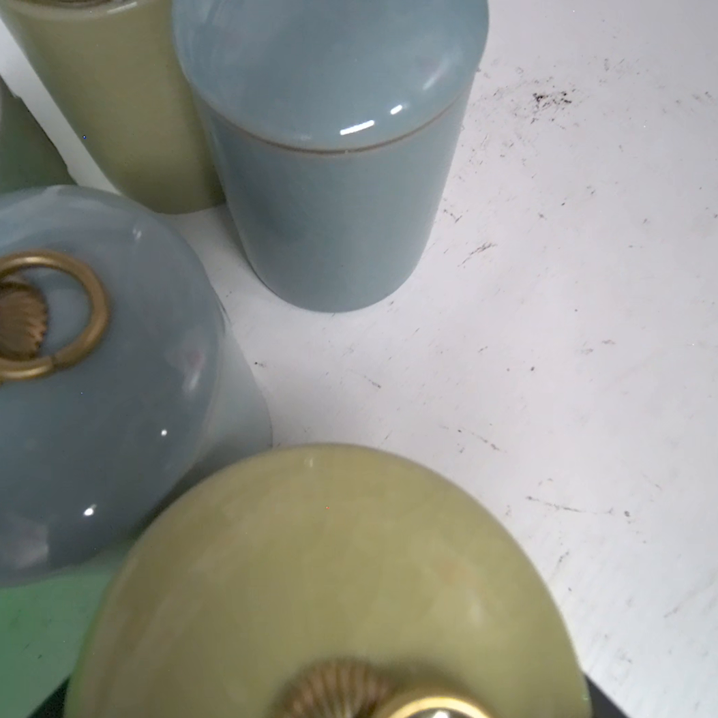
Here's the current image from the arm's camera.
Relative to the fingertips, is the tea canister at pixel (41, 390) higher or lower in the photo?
Higher

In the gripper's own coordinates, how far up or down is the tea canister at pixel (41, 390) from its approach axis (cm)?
Up: 5.4 cm

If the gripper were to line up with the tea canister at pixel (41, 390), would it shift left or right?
Left

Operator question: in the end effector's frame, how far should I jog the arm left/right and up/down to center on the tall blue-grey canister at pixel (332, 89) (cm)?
Right: 0.1 cm and up: 10.0 cm

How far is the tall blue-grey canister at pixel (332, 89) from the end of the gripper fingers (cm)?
11.5 cm

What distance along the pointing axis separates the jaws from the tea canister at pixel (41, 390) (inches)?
0.3 in

